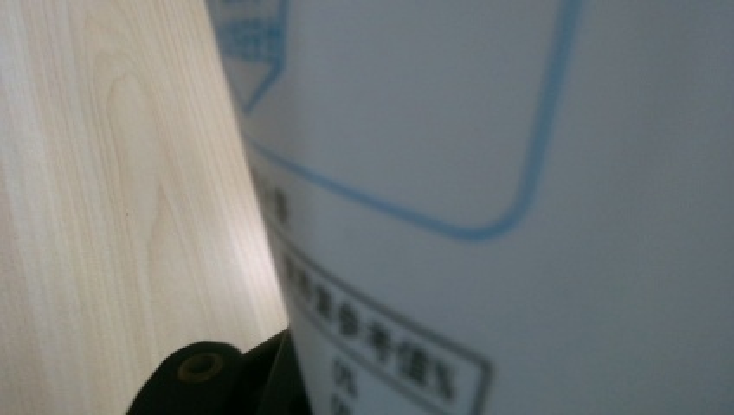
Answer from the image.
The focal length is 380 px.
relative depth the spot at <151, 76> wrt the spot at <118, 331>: 7 centimetres
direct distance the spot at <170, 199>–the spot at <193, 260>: 4 centimetres
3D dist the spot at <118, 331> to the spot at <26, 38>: 14 centimetres
